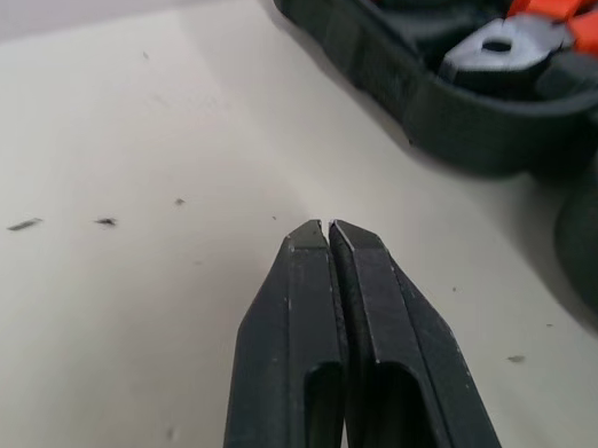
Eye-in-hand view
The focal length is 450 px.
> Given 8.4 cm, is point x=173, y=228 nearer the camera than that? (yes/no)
no
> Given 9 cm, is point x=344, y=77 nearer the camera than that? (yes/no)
no
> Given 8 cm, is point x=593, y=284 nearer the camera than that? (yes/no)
no
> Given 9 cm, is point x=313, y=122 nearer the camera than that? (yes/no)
no
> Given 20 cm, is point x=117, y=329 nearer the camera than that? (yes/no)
yes
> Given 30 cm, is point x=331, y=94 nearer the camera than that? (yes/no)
yes
